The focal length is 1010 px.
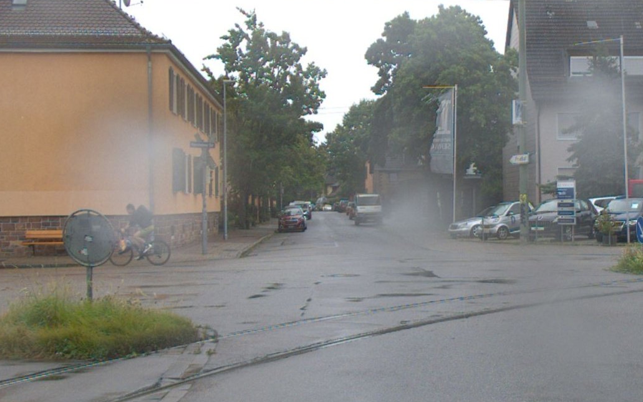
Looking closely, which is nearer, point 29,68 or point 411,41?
point 29,68

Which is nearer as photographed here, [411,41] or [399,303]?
[399,303]

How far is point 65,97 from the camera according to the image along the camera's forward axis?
34.8 meters

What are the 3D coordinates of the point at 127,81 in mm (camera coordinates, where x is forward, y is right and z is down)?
(34760, -6543, -3846)

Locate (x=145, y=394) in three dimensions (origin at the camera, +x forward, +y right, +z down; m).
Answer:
(8.43, -1.45, 1.51)

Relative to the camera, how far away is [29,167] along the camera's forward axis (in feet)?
114

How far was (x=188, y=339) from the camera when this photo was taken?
38.1 ft

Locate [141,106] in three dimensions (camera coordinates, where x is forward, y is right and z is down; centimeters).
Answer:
(3478, -605, -305)

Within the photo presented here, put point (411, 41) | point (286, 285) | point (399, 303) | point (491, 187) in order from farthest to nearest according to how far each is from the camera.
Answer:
point (491, 187), point (411, 41), point (286, 285), point (399, 303)

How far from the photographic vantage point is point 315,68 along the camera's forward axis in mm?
61976

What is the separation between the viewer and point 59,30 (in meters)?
35.4

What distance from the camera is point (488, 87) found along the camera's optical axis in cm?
5034

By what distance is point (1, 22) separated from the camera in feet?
117

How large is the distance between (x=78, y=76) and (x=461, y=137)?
2334 cm

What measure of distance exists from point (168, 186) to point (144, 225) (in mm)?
5736

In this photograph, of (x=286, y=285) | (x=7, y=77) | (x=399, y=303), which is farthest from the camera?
(x=7, y=77)

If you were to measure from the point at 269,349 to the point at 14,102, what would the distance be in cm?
2612

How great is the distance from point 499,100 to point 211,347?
142 feet

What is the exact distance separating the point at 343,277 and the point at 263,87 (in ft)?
140

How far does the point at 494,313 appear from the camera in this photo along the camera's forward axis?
14.0 m

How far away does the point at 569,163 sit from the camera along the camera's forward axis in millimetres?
54488

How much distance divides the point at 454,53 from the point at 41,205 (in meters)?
24.6

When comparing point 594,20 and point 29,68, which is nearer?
point 29,68
